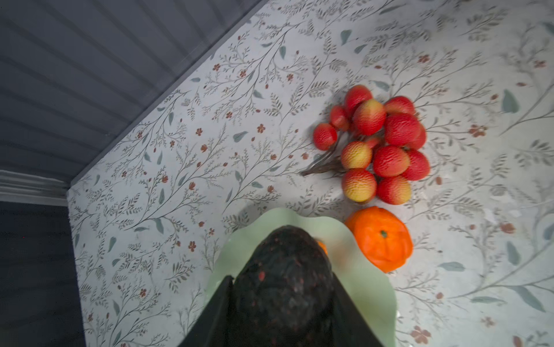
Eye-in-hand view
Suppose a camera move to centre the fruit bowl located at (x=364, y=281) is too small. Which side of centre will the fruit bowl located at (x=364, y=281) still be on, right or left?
right
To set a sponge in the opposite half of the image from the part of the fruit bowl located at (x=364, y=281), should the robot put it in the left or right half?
left
